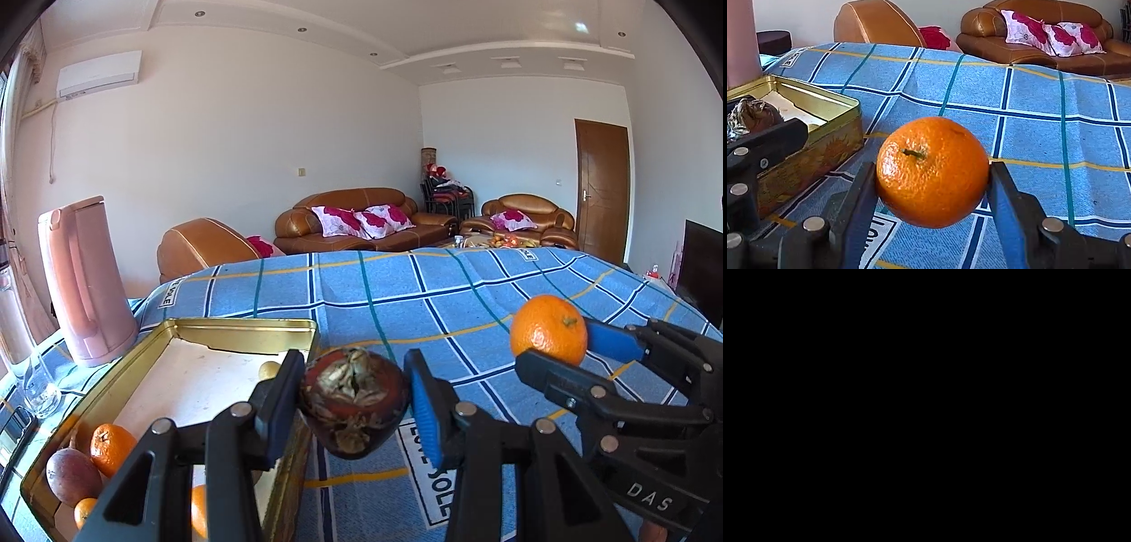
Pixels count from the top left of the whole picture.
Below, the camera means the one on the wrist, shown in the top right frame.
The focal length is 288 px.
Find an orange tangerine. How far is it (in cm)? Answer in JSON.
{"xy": [933, 173], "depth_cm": 9.9}
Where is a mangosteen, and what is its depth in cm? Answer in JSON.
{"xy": [752, 121], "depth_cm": 13.1}
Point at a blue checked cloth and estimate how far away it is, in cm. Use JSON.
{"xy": [1091, 147], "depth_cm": 29.1}
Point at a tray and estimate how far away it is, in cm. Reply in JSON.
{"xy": [815, 93], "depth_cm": 35.0}
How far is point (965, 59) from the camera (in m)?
0.427
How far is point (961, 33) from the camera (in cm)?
277.1
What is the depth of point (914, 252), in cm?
18.4
